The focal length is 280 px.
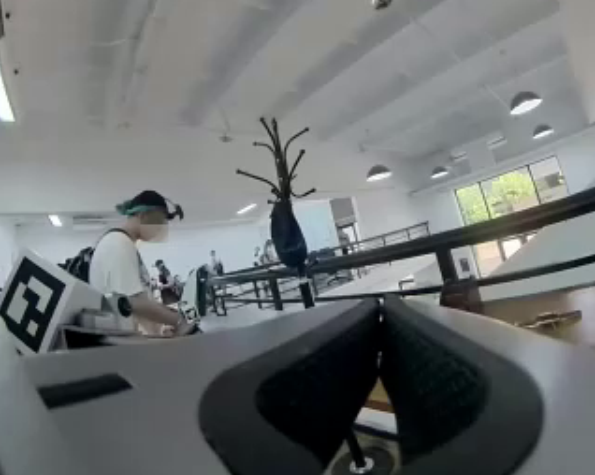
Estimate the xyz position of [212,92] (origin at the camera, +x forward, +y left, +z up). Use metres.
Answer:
(3.813, 1.317, 1.976)

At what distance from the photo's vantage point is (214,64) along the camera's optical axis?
129.22 inches

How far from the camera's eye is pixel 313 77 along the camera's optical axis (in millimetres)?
3928

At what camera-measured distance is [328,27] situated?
2850mm

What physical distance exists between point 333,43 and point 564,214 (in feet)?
11.77

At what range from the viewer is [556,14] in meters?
2.01

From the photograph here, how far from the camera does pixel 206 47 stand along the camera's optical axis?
294.9 centimetres

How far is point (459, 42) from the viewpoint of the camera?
9.828 ft

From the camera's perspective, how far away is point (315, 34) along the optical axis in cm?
298.1

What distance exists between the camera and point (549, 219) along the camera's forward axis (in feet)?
2.42

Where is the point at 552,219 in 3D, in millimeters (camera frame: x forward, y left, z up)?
(728, -861, 11)

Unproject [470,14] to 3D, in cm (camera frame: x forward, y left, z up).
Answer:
(244.4, -212.3, 288.0)

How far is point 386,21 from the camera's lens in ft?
9.10
